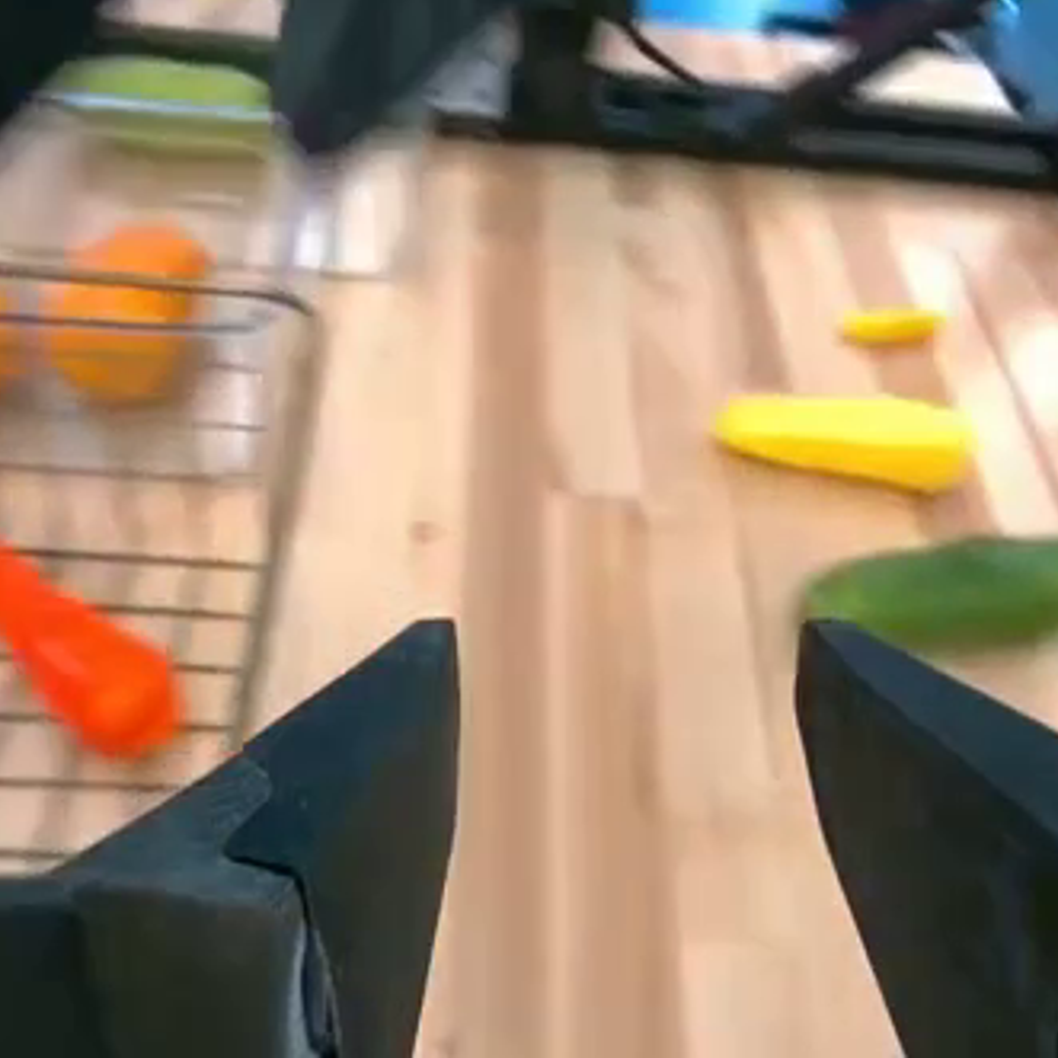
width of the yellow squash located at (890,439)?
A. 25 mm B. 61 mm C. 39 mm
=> C.
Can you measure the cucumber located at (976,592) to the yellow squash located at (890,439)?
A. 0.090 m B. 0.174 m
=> A.
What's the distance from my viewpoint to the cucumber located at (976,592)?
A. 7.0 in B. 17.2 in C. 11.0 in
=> B.
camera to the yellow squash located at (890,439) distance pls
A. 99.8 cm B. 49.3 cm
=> B.
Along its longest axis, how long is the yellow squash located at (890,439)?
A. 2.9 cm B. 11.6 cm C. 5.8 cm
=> B.
